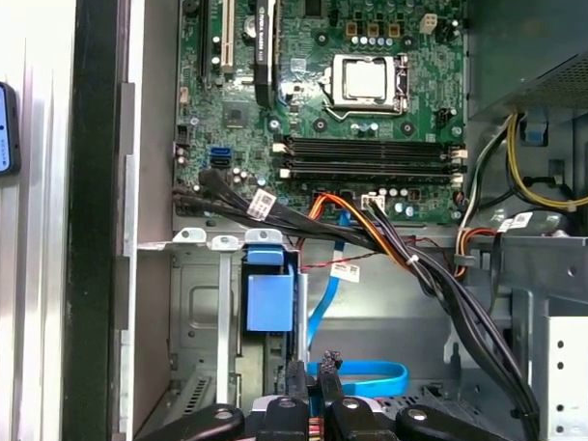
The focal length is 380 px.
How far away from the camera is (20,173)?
32.4 centimetres

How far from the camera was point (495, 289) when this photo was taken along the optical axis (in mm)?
258

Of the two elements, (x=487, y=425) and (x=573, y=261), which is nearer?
(x=573, y=261)

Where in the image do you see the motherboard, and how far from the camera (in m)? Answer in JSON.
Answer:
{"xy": [348, 106], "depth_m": 0.323}

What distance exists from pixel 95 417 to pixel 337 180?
0.757 ft

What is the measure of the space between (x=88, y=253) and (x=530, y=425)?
0.785ft

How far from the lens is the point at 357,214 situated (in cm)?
27.5

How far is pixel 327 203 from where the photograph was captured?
292 millimetres

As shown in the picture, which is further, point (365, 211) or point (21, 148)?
point (21, 148)

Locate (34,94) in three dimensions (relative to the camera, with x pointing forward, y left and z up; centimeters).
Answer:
(32.7, 22.6, 11.0)

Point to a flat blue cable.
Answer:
(361,380)

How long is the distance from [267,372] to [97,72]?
0.154 m

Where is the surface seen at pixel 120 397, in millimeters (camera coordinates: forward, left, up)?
(161, 75, -76)

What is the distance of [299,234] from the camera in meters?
0.264

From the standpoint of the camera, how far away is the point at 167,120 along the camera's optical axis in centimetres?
29.1

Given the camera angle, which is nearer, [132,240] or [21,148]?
[132,240]

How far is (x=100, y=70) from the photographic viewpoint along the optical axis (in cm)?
16.0

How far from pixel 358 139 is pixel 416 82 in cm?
7.2

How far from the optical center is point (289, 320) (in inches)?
7.02
